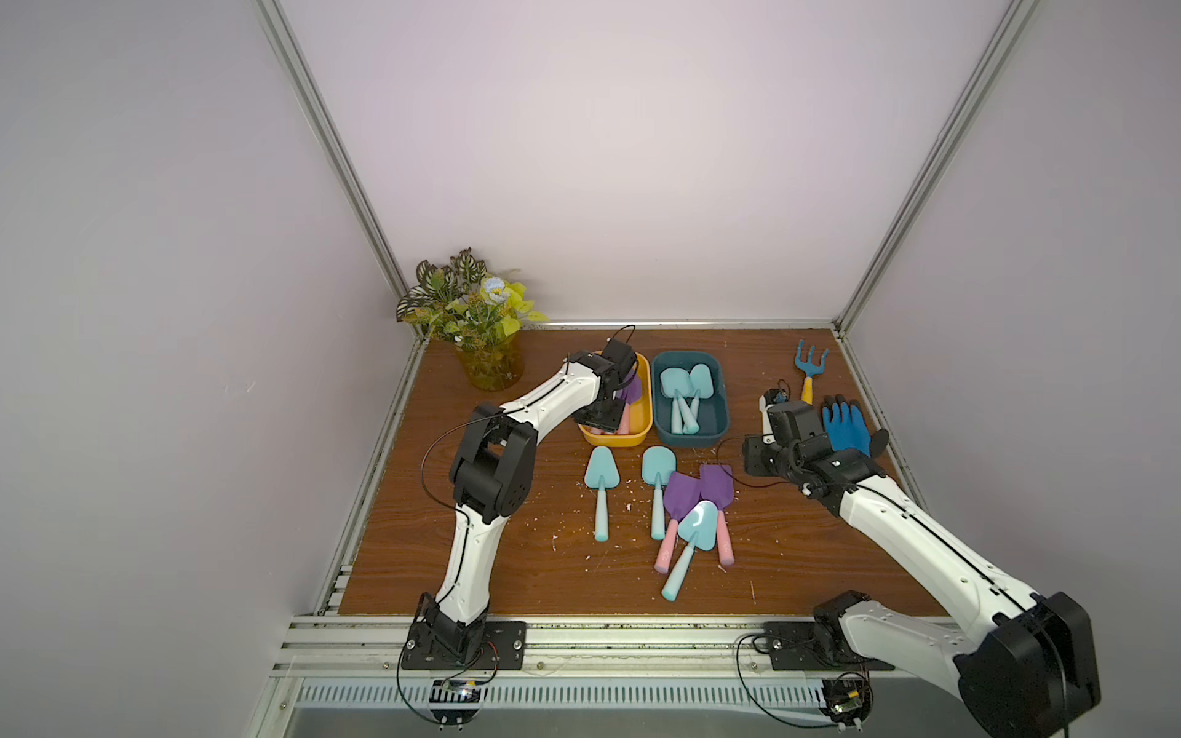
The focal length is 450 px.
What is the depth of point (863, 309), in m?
1.182
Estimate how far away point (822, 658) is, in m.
0.715
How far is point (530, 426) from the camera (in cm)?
57.0
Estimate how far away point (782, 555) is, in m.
0.846
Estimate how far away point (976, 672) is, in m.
0.418
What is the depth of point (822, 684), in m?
0.716
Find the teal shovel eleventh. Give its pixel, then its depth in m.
(700, 375), 1.089 m
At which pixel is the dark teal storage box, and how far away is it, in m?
(715, 417), 1.027 m
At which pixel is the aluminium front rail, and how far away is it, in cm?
(587, 648), 76.5 cm
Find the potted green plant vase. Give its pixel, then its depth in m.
(483, 316), 0.990 m
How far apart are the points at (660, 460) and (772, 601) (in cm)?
32.3
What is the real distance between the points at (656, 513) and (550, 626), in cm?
27.4
